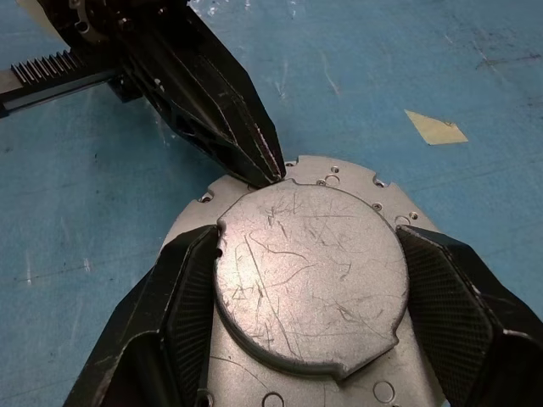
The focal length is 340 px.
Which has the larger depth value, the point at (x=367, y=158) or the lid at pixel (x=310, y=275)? That would be the point at (x=367, y=158).
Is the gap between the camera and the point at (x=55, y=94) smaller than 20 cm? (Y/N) Y
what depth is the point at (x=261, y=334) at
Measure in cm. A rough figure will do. It's roughly 8 cm from the lens.
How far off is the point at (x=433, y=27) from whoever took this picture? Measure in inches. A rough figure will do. Its depth is about 10 in.
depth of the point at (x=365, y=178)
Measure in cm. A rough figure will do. Close to 12 cm.
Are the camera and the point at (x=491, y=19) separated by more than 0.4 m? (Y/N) N
